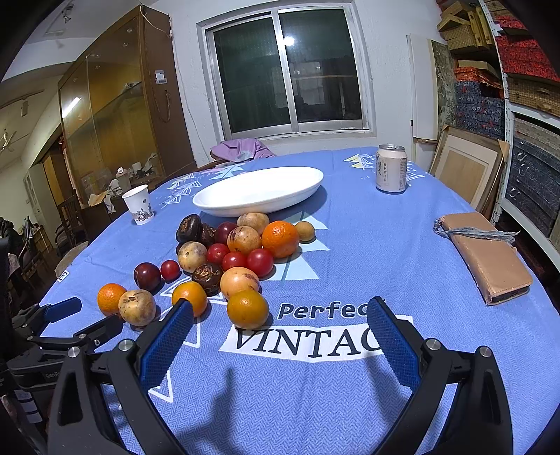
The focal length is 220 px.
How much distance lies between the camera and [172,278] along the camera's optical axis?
0.258 m

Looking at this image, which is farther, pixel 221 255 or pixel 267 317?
pixel 221 255

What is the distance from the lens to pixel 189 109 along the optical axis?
4.354ft

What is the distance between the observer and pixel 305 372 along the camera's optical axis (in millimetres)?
140

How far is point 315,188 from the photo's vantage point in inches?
14.53

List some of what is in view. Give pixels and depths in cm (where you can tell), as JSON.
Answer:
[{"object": "paper cup", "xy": [138, 204], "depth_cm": 42.8}, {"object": "empty white oval dish", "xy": [259, 189], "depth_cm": 47.1}, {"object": "yellow-orange fruit", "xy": [247, 309], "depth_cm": 17.2}, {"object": "drink can", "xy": [391, 169], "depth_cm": 35.5}, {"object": "brown wallet-like case", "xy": [488, 256]}]

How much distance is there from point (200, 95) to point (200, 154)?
0.491 m

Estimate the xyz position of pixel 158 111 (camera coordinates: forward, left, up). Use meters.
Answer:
(1.049, 0.798, 0.829)

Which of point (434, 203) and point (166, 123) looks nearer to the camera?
point (434, 203)

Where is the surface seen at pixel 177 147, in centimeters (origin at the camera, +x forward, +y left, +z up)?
(132.7, 74.9, 65.9)

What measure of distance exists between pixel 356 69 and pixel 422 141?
28.31 inches

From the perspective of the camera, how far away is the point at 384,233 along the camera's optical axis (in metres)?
0.277

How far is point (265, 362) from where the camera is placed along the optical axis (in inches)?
5.98

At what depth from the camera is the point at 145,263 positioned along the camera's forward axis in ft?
0.801

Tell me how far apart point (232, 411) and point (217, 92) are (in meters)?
1.829

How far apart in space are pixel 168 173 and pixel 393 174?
136.1 centimetres

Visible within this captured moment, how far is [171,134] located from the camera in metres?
1.230

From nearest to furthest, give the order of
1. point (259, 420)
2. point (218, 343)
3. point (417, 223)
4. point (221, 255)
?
point (259, 420)
point (218, 343)
point (221, 255)
point (417, 223)
